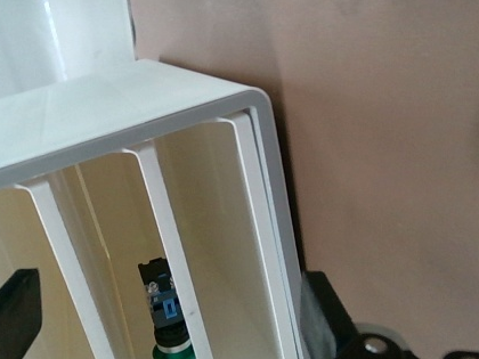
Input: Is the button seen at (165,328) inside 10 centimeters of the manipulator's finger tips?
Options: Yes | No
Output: No
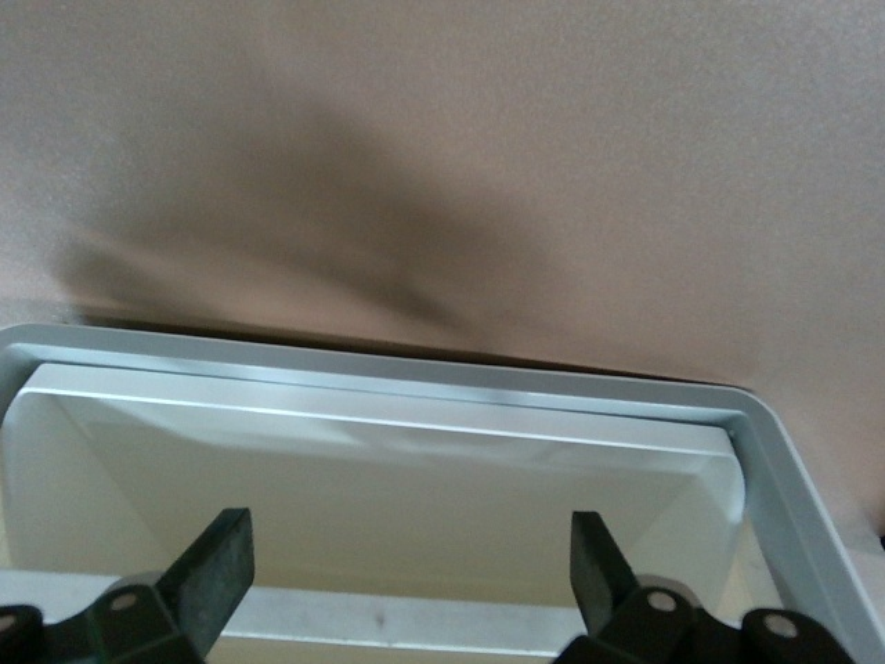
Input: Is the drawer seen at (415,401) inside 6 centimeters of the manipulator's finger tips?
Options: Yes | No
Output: Yes
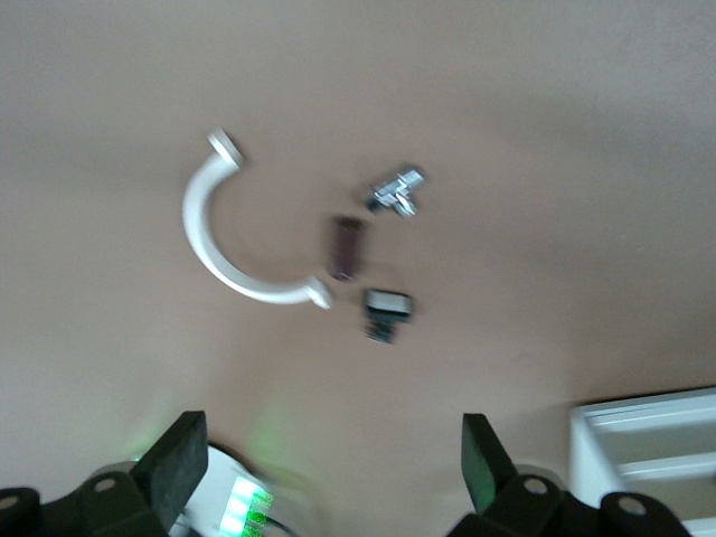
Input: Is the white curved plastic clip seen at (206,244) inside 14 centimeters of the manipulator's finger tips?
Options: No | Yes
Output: No
